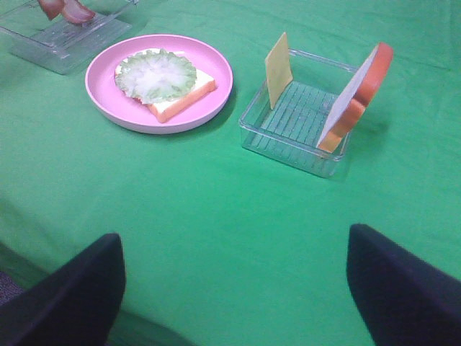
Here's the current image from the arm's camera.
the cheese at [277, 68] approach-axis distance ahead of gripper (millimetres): 426
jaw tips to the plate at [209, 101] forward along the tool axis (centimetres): 41.3
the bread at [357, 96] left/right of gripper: right
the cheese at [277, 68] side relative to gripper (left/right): right
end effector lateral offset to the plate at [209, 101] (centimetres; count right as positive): -2.2
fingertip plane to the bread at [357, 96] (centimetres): 28.9
